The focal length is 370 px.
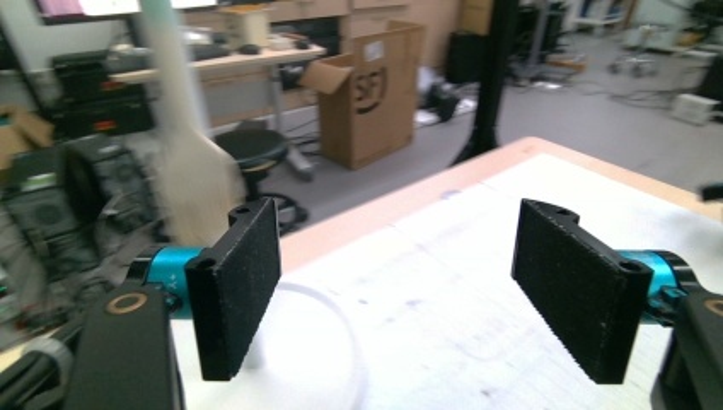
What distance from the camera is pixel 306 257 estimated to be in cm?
49.0

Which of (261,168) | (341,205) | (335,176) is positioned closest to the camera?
(261,168)

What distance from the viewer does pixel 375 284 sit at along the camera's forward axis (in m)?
0.445

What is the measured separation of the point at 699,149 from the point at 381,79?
1923 millimetres

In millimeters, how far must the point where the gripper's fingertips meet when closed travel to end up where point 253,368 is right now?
291

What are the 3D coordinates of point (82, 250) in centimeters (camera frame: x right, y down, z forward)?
(-100.0, 16.7, 131.9)

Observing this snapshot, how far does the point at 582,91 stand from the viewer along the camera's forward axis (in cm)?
308.3

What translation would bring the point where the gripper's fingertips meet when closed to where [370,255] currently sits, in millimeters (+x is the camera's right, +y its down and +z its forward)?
(4, 61, 376)

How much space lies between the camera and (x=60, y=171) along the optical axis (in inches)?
50.50

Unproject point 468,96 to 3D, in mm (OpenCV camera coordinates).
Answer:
(866, -861, 2956)

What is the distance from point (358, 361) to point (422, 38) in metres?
1.910

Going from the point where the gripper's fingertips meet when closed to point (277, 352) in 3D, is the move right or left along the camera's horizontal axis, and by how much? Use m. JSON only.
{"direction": "left", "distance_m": 0.090}

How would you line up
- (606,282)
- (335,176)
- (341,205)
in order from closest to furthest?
(606,282)
(341,205)
(335,176)

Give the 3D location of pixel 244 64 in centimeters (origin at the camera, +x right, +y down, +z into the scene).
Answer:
(-45.2, -54.8, 144.1)

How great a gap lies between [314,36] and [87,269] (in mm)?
1905

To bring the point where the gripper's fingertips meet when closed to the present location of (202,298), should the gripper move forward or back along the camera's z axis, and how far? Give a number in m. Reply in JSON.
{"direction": "back", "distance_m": 0.042}

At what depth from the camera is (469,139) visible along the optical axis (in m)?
1.611

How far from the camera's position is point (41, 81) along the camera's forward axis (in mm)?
2242

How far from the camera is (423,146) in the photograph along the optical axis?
7.344 ft

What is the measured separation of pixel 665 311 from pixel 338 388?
0.985 feet

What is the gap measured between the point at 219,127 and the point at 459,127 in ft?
5.043

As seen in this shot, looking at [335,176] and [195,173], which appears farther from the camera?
[335,176]

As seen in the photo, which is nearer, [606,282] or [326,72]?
[606,282]

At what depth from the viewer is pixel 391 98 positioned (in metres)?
1.946

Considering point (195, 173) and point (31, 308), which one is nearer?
point (195, 173)

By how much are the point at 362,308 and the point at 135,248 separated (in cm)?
140.1

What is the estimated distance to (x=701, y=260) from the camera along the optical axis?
47.9 cm
